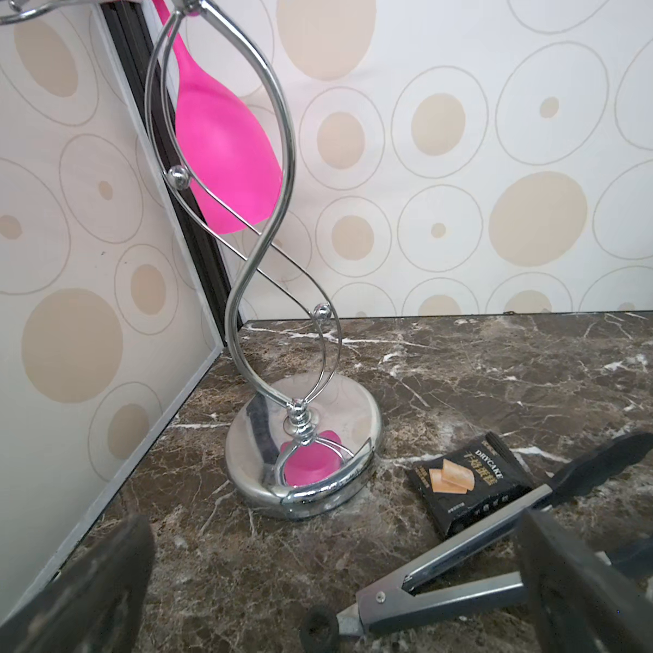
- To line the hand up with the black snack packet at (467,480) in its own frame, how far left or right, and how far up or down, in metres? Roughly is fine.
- right 0.10 m / down 0.13 m
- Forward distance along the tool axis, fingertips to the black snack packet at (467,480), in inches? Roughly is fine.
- 5 in
